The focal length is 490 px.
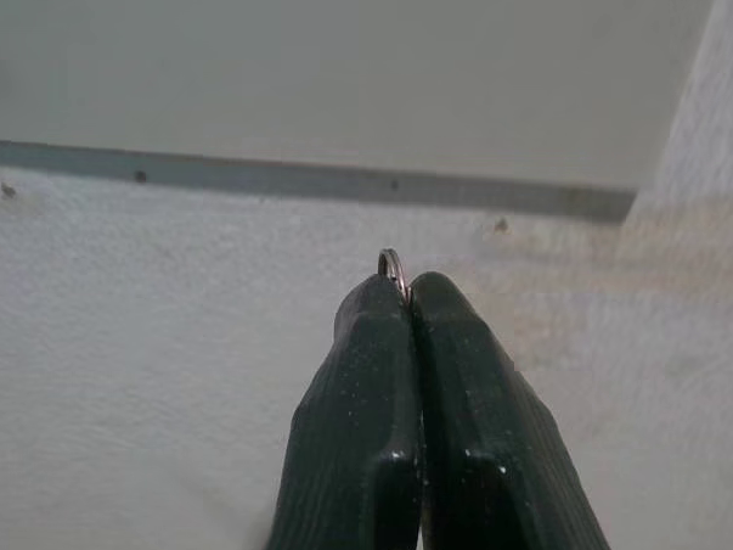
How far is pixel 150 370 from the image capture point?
185mm

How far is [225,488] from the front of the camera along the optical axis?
211mm

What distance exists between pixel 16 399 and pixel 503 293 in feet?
0.67

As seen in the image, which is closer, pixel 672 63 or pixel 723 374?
pixel 672 63

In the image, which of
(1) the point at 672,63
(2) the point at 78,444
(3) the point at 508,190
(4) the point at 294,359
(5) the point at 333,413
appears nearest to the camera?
(5) the point at 333,413

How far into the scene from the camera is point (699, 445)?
162 millimetres

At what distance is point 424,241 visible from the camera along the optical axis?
0.14 m

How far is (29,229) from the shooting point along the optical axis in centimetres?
16.2

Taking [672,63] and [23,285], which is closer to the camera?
[672,63]

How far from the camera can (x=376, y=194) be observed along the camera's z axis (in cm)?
13.7

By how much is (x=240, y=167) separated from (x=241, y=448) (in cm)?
11.7

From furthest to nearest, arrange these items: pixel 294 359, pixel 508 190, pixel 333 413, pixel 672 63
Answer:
pixel 294 359, pixel 508 190, pixel 672 63, pixel 333 413

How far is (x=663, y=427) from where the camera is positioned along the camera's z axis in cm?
16.0

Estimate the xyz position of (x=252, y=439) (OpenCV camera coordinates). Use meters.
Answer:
(-0.045, 0.065, 0.194)

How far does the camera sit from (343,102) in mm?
124

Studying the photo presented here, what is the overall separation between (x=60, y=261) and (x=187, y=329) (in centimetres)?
4.9

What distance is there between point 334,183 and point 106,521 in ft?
0.70

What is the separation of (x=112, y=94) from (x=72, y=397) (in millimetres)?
130

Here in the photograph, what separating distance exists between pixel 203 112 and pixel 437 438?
108 mm

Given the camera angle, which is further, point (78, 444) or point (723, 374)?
point (78, 444)

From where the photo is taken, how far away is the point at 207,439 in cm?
19.8

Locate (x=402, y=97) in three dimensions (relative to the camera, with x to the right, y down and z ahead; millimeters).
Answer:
(9, -44, 121)

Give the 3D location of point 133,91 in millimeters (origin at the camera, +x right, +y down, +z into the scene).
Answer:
(-64, -50, 131)
